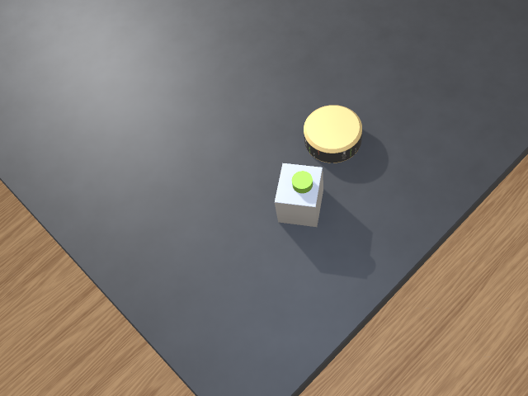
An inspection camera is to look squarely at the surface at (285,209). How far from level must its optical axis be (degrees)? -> 0°
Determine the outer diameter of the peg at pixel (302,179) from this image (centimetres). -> 2.8 centimeters
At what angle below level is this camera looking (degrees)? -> 60°
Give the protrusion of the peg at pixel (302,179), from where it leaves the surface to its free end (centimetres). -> 1.2 centimeters
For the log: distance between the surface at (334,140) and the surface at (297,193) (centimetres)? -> 11.4 centimeters
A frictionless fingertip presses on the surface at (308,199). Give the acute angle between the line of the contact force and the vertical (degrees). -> 0°
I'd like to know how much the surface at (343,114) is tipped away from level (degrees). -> 0°
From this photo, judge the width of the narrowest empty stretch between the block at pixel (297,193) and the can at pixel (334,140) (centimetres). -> 4.2 centimeters
